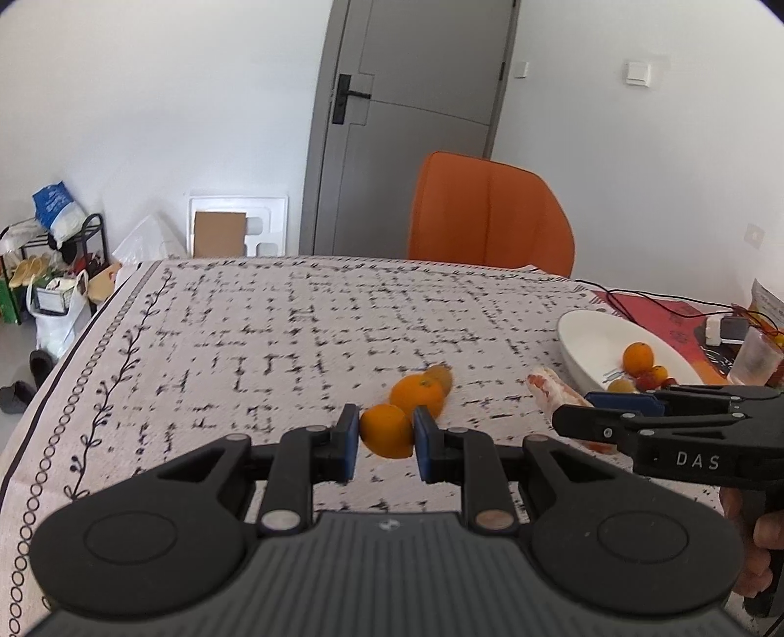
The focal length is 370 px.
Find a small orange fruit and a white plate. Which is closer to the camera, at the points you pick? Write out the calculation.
Small orange fruit: at (415, 390), depth ≈ 24.8 cm
White plate: at (594, 339), depth ≈ 38.5 cm
Comparison: 24.8 < 38.5
Answer: small orange fruit
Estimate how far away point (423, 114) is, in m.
1.482
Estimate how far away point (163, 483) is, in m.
0.062
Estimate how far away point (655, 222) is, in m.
0.836
